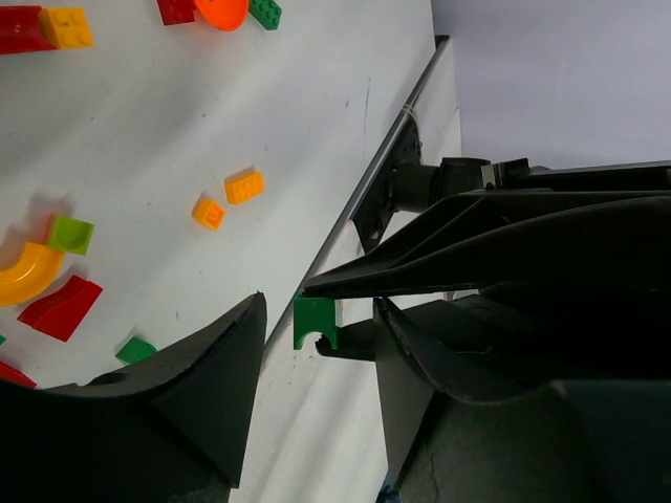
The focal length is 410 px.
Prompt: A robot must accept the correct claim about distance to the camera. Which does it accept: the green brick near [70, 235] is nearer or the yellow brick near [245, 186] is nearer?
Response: the green brick is nearer

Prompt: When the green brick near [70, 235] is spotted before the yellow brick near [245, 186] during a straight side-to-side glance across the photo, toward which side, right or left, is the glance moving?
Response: right

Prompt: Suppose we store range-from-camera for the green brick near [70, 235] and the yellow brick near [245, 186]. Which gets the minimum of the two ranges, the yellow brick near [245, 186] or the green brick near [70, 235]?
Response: the green brick

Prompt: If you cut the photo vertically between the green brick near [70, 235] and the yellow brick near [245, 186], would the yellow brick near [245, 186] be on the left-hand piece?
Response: no

